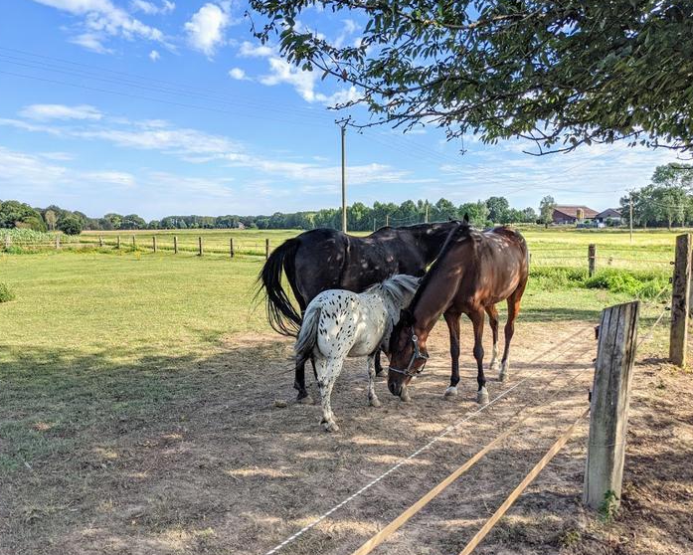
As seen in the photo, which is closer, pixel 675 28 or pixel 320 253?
pixel 675 28

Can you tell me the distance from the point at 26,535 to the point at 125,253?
101ft

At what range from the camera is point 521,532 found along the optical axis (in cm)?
249

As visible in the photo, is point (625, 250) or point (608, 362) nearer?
point (608, 362)

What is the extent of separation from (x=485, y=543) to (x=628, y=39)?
10.3 feet

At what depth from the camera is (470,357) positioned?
6520mm

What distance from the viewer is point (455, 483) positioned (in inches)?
122

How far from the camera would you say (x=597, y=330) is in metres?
2.69

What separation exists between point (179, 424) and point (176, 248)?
2795 centimetres

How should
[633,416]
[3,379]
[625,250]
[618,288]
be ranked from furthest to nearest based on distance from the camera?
[625,250], [618,288], [3,379], [633,416]

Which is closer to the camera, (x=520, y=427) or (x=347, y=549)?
(x=347, y=549)

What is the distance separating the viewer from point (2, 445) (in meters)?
3.73

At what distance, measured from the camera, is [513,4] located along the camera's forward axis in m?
3.36

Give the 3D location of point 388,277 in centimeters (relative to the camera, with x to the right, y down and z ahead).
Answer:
(53, 1, 551)

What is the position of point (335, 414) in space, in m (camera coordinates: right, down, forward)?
(-0.11, 1.40, 4.45)

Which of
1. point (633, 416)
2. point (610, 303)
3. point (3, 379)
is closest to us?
point (633, 416)

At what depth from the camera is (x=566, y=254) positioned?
26.1 metres

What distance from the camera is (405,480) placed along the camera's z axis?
10.3ft

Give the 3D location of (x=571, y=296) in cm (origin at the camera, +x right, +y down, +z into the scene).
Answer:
(615, 53, 1196)

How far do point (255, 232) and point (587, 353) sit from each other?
66978 millimetres

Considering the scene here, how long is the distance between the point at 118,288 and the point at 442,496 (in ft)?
43.7

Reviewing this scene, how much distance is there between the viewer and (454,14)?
3469 millimetres

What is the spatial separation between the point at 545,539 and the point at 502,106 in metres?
3.54
